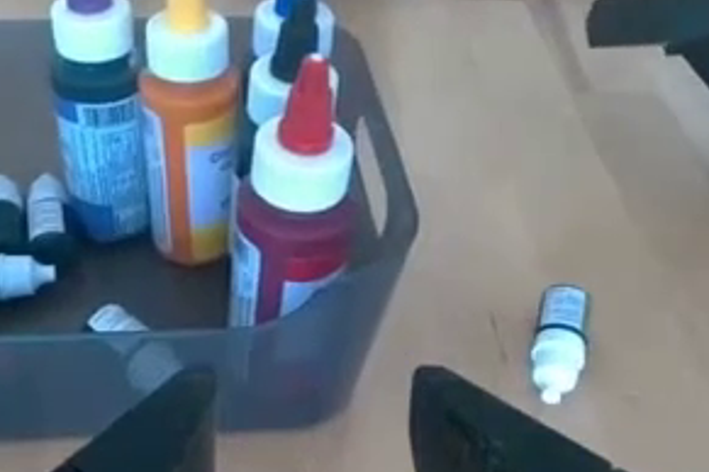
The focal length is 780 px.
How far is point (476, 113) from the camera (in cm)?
39.8
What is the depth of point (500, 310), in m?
0.30
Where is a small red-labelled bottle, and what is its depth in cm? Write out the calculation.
Location: (293, 200)
Endpoints: (249, 187), (348, 199)
Span in the image = √((348 - 249)² + (199 - 187)²) = 100 px
True span ≈ 2.7 cm
Distance from the camera = focal length · true span / span in the image = 780 · 2.7 / 100 = 21.1 cm
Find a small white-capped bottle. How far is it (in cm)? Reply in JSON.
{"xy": [559, 351], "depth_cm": 26.9}
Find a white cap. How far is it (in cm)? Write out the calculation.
Location: (93, 37)
Endpoints: (53, 30), (133, 26)
Span in the image = √((133 - 53)² + (30 - 26)²) = 80 px
True span ≈ 2.7 cm
Distance from the camera = focal length · true span / span in the image = 780 · 2.7 / 80 = 26.3 cm
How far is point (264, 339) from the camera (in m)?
0.22
